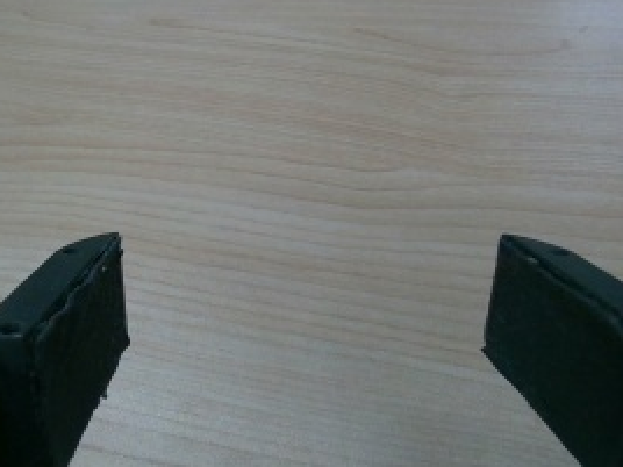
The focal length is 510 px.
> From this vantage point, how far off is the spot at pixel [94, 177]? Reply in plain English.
The distance from the camera to the spot at pixel [94, 177] is 7.9 in.
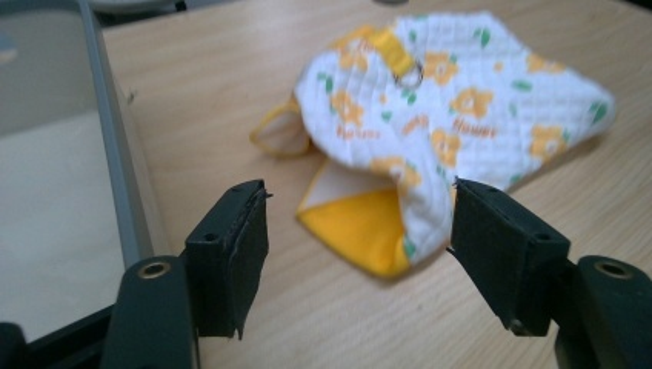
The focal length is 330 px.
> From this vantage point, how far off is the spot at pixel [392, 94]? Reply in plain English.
The distance from the camera to the spot at pixel [392, 94] is 9.8 in.
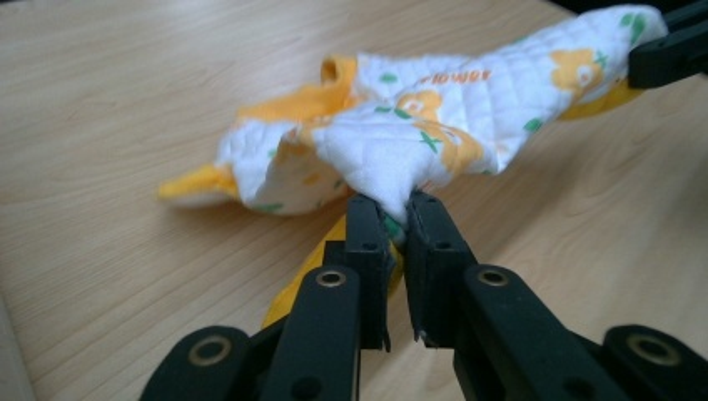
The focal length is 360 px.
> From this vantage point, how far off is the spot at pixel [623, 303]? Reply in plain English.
The distance from the camera to the spot at pixel [623, 303] is 8.1 in.
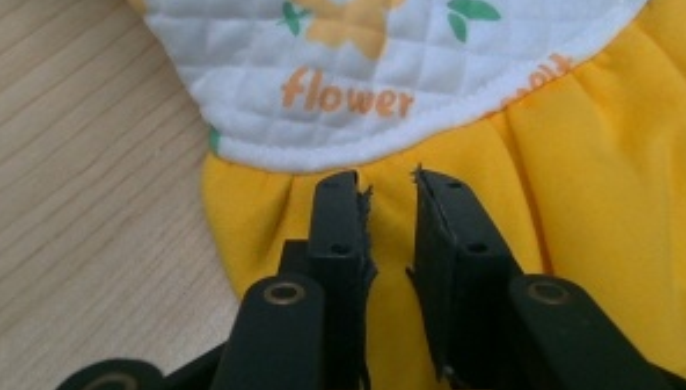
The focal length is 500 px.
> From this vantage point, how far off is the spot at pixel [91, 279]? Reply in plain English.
The distance from the camera to the spot at pixel [91, 279] is 4.4 in.
